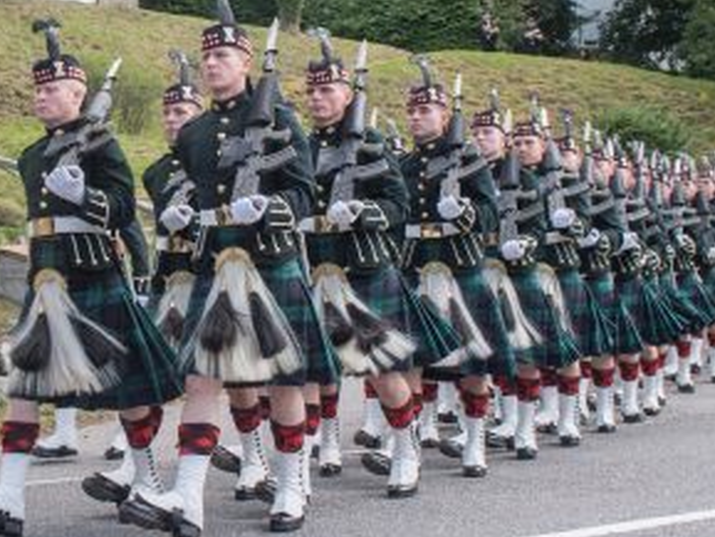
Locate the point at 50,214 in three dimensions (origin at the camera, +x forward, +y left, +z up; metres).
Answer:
(7.57, 1.42, 0.25)

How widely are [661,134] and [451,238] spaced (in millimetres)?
19896

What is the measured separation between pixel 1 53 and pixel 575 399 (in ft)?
74.7

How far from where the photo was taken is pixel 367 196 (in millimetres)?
8765

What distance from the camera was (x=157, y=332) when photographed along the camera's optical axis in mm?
7752

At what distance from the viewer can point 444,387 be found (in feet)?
41.0

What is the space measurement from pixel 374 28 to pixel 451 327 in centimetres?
3655

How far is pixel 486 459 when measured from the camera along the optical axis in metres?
10.4

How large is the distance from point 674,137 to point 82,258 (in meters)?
23.1

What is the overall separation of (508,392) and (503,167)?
157cm

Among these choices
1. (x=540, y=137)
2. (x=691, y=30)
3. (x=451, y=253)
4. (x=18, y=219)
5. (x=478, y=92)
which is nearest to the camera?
(x=451, y=253)

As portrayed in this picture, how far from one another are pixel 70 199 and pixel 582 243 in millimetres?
5232

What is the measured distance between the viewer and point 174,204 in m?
8.10

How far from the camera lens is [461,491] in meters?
8.70

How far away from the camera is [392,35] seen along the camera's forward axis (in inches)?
1772

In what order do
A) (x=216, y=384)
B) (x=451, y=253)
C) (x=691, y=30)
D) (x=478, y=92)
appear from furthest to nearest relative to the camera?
(x=691, y=30) > (x=478, y=92) > (x=451, y=253) > (x=216, y=384)

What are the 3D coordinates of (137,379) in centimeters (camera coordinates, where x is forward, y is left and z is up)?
(757, 101, -51)

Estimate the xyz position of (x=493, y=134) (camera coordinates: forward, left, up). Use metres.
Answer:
(10.75, -0.89, 0.88)

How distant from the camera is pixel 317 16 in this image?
155ft

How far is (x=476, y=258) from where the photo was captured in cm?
990

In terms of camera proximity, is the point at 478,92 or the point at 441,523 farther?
the point at 478,92

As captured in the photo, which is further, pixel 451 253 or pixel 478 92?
pixel 478 92

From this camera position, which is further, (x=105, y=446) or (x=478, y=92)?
(x=478, y=92)
